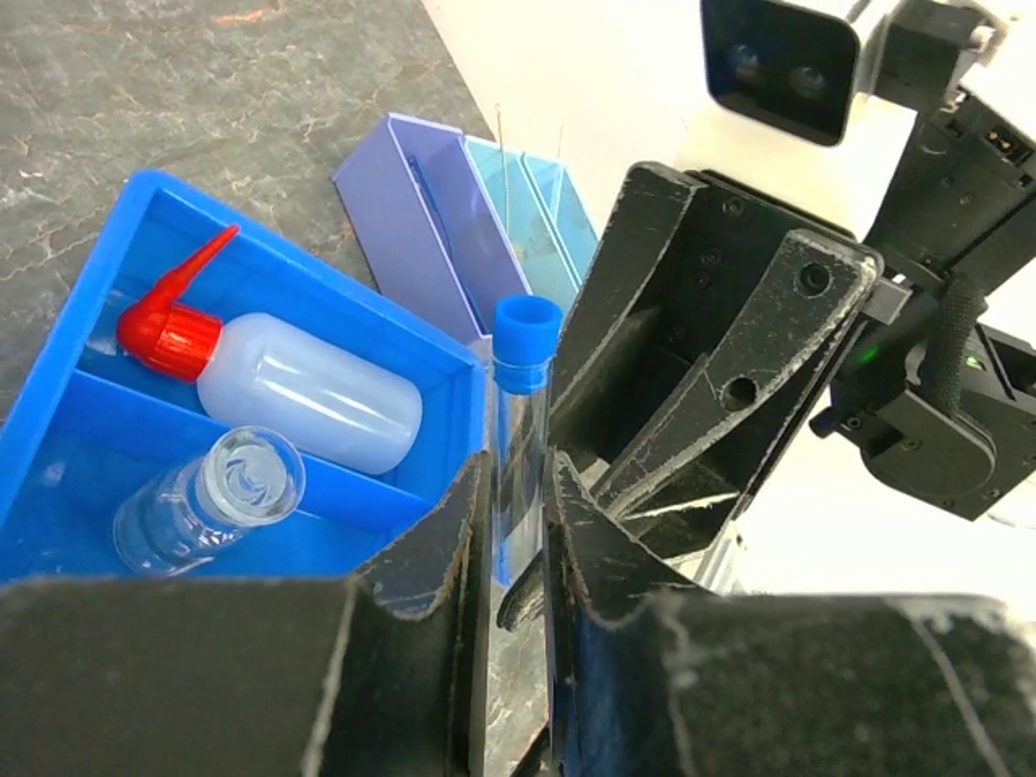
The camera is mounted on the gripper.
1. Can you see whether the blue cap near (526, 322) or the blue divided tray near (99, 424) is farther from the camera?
blue divided tray
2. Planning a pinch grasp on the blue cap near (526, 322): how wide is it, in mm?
12
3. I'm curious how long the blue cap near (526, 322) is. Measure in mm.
18
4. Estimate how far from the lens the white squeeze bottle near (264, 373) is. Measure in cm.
30.1
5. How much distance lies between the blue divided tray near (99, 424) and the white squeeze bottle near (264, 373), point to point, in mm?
70
